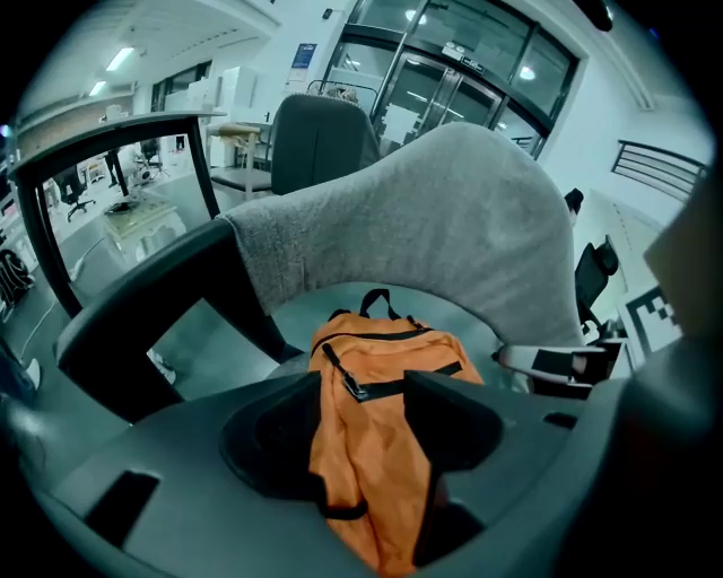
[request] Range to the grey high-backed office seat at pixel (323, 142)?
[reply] The camera is 46 centimetres from the grey high-backed office seat at pixel (323, 142).
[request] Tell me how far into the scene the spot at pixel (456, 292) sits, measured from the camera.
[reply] Maybe 26 centimetres.
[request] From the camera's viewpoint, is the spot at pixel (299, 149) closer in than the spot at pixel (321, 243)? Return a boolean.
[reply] False
